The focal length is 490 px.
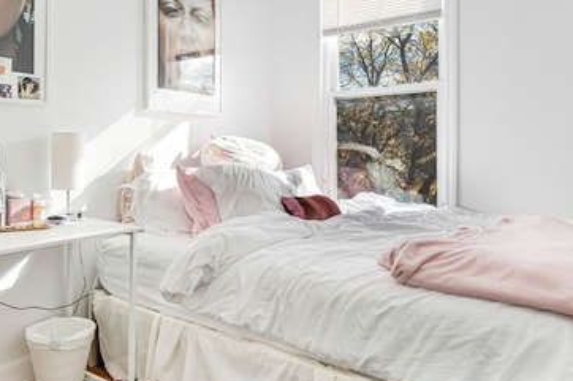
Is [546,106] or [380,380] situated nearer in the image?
[380,380]

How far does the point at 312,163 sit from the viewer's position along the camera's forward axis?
3550mm

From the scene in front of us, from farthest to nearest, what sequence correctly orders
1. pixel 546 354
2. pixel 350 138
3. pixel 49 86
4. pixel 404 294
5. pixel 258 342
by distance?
pixel 350 138 > pixel 49 86 > pixel 258 342 > pixel 404 294 > pixel 546 354

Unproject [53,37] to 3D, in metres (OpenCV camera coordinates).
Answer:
(-1.08, -0.71, 2.12)

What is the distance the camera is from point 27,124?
2.06 metres

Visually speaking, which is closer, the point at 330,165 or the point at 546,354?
the point at 546,354

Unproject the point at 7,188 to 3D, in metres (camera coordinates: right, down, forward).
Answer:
(-1.21, -0.01, 2.01)

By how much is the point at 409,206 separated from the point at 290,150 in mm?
1045

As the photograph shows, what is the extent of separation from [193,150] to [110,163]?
659 mm

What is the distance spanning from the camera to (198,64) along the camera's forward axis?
9.74 feet

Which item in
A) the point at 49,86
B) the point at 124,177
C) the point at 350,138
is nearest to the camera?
the point at 49,86

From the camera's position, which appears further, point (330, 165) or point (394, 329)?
point (330, 165)

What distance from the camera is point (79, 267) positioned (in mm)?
2352

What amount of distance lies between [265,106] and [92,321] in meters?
2.04

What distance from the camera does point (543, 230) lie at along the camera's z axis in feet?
6.25

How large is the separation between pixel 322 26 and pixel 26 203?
2.40 meters

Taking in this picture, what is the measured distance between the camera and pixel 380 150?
3.35 m

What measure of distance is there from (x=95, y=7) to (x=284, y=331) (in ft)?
5.91

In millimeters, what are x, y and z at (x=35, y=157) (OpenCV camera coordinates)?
(-1137, -151, 2107)

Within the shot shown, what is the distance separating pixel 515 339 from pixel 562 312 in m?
0.14

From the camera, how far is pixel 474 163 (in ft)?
9.94

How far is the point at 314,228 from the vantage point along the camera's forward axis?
7.25ft

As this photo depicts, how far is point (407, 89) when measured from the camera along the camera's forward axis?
3.20m
